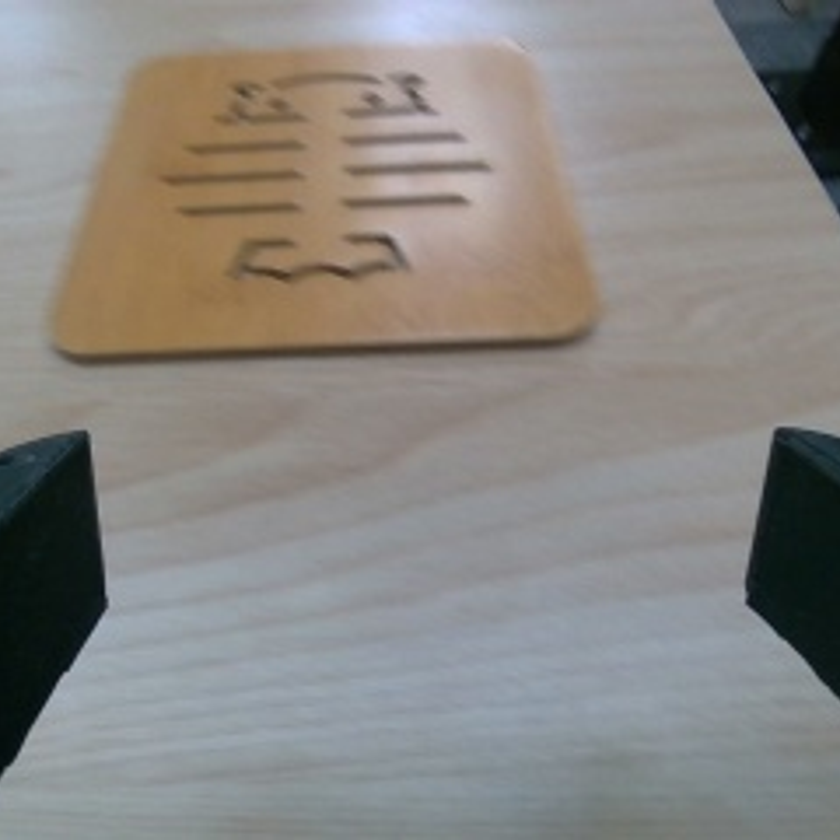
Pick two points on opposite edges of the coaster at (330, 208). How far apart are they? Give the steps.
Real span ≈ 13.6 cm
Opposite edges: (88, 207), (560, 190)
Span in pixels = √((560 − 88)² + (207 − 190)²) = 472 px
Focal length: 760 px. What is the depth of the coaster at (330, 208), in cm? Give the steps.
Distance = focal length × real span ÷ span in pixels = 760 × 13.6 ÷ 472 = 21.9 cm
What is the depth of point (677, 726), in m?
0.134
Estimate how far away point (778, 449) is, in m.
0.089
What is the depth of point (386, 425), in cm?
17.5
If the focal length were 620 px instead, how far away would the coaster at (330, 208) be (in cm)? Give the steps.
Distance = focal length × real span ÷ span in pixels = 620 × 13.6 ÷ 472 = 17.9 cm
